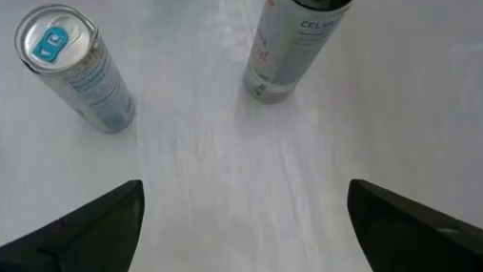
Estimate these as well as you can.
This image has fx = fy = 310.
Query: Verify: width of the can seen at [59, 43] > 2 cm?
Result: Yes
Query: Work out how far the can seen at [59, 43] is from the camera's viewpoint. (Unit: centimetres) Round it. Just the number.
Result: 20
